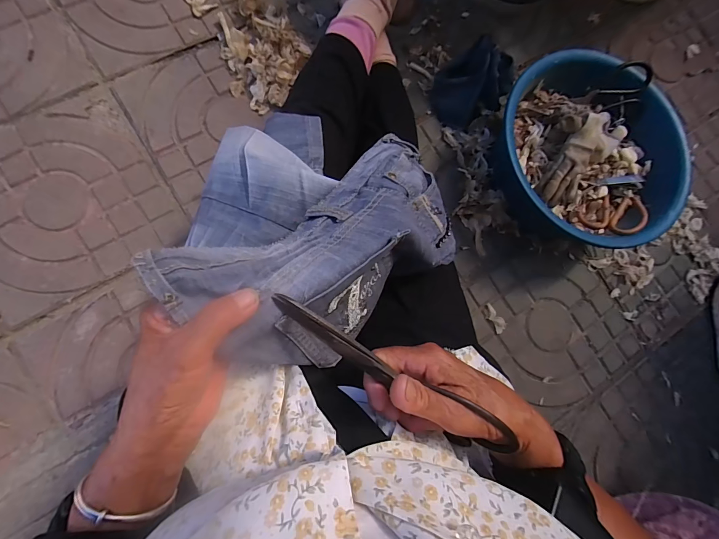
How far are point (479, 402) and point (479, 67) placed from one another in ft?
1.94

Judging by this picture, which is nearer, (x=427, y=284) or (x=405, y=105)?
(x=427, y=284)

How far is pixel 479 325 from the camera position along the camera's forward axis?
61.9 centimetres

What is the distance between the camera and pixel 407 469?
0.686 feet

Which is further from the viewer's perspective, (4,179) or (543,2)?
(543,2)

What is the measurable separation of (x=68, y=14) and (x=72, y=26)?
23 mm

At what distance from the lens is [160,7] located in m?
0.61

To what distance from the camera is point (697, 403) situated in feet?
1.96

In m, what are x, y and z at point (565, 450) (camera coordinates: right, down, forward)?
(0.153, 0.135, 0.256)

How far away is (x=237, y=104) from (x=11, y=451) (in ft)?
2.08

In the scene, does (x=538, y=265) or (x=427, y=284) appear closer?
(x=427, y=284)

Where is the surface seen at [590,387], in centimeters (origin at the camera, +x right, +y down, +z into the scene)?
(40.7, 20.8, 60.4)

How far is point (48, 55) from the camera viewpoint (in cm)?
57.7

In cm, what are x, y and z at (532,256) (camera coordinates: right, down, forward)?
(32.3, -2.4, 64.0)

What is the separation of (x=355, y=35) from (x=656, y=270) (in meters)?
0.68

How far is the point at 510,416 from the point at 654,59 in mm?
917

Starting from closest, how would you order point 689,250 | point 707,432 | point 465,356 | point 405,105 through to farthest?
point 465,356
point 405,105
point 707,432
point 689,250

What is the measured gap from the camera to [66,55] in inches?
22.85

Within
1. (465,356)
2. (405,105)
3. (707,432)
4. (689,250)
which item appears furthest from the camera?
(689,250)

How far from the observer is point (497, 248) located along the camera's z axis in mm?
639

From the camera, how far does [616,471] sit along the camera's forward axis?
1.919 feet

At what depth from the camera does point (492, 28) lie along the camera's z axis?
0.70 m

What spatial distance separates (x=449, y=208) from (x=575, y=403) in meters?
0.41
